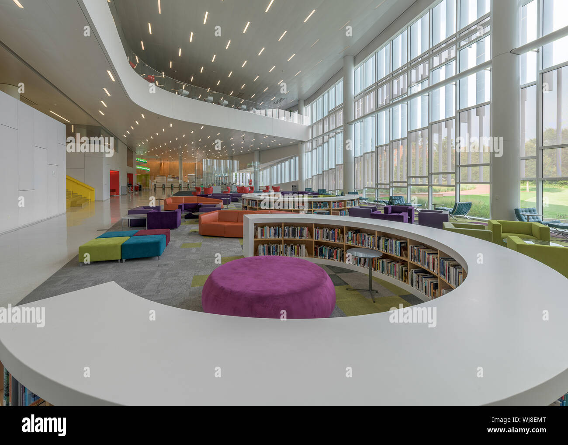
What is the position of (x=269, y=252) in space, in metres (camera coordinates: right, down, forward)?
(-0.33, 0.68, 6.82)

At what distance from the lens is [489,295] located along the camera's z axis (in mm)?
2197

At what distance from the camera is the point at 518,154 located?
874 centimetres

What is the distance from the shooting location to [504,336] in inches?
63.1

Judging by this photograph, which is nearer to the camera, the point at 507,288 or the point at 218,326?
the point at 218,326

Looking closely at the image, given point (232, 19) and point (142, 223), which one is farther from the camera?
point (232, 19)

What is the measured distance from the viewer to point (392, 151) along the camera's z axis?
15.2 meters

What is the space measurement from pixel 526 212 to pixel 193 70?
19406 millimetres

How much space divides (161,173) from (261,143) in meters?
28.2

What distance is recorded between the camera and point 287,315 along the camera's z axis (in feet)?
9.86

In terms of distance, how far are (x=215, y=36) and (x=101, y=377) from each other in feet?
54.3

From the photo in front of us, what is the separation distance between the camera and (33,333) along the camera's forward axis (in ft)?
5.22

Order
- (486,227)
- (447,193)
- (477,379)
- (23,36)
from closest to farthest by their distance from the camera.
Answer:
(477,379)
(486,227)
(23,36)
(447,193)

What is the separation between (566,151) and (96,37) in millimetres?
12940

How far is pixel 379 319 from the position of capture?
5.92 ft

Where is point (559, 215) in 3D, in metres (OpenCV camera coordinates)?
(7.99, -0.21, 8.88)

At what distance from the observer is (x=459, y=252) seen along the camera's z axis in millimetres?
3533

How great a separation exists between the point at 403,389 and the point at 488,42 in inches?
501

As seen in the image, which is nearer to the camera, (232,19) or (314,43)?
(232,19)

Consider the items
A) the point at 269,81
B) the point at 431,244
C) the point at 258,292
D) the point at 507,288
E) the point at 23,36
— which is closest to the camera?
the point at 507,288

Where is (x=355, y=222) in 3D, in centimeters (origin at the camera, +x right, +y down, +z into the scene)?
(140, 0, 598)

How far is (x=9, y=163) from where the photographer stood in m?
9.12
